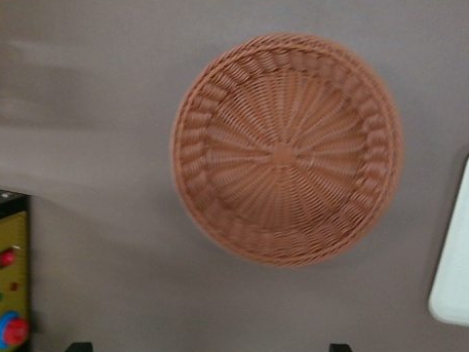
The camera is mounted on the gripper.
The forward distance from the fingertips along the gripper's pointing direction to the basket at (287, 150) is 396 millimetres.
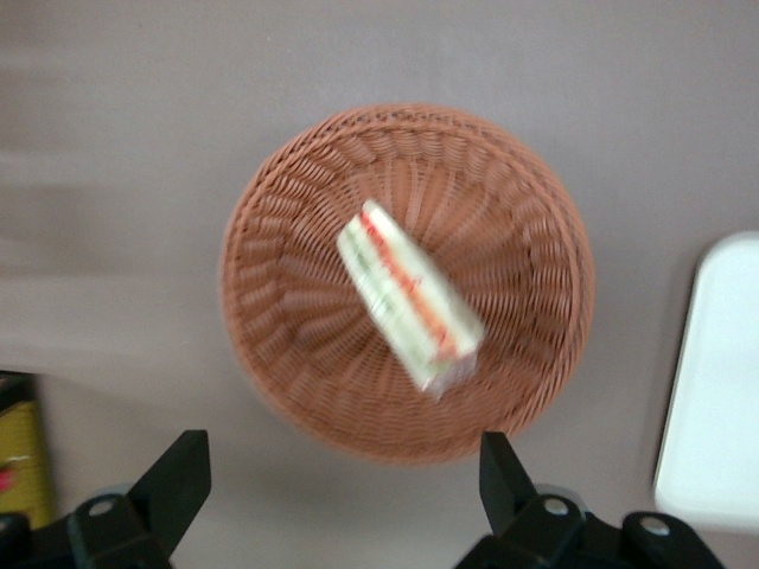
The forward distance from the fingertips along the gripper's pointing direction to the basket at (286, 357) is 249 millimetres.
